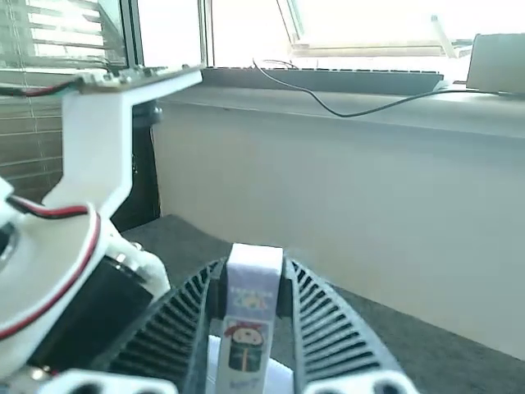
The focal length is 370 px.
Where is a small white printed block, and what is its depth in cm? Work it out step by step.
Position in the image: (248, 321)
Opposite edges: (223, 317), (273, 324)
Apparent size = √((273 − 223)² + (324 − 317)²) = 50 px
Physical size ≈ 1.6 cm
Distance from the camera = focal length × physical size ÷ apparent size = 370 × 1.6 ÷ 50 = 11.8 cm
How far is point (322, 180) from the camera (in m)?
0.489
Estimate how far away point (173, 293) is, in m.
0.103
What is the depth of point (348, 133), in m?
0.436
